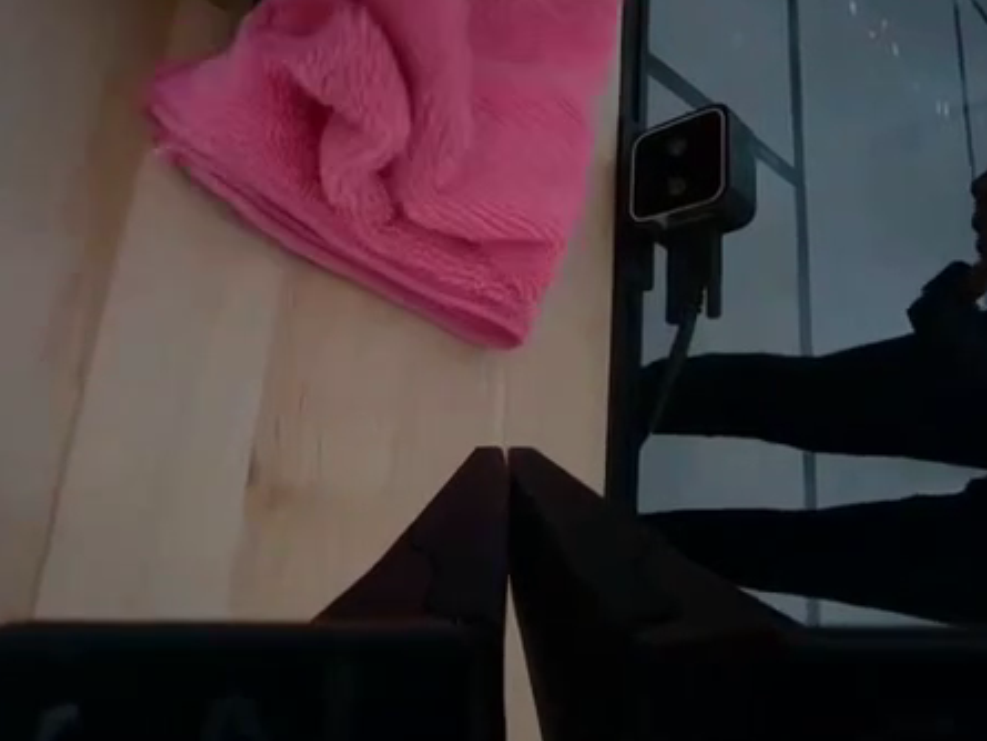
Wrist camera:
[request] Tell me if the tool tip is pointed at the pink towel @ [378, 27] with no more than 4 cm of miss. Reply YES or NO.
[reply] NO
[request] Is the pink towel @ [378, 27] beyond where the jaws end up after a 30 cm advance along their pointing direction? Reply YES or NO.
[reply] NO
